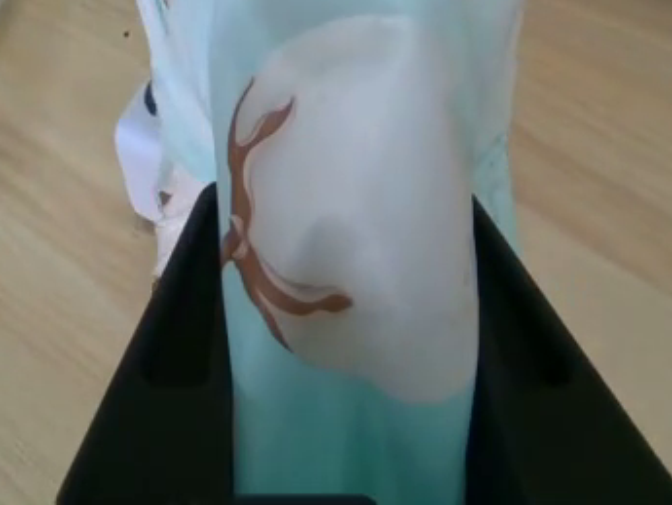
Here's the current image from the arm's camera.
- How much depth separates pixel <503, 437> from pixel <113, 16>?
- 20 centimeters
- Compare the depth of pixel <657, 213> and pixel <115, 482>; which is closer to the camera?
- pixel <115, 482>
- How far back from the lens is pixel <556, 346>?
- 9 centimeters
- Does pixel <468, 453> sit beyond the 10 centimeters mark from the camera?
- no
